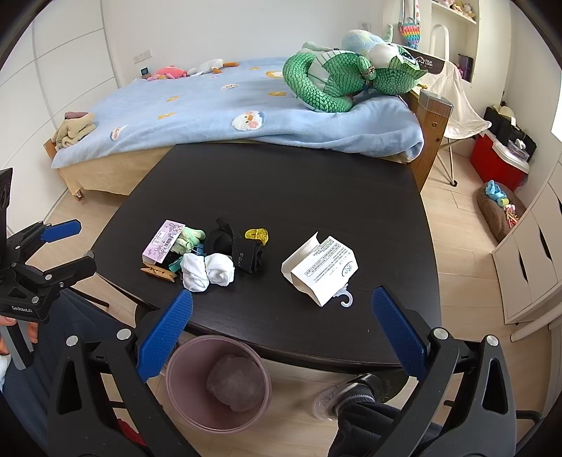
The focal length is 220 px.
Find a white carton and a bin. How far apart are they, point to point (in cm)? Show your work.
White carton: at (321, 269), depth ≈ 22.0 cm
Bin: at (218, 383), depth ≈ 43.9 cm
Difference in the image plane ≈ 41.6 cm
Depth difference = 43.9 − 22.0 = 21.9 cm
Straight-line distance = √(difference in the image plane² + depth difference²) = √(41.6² + 21.9²) = 47.0 cm
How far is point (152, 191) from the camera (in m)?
0.389
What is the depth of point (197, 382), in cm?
40.3
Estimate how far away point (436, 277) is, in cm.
23.7
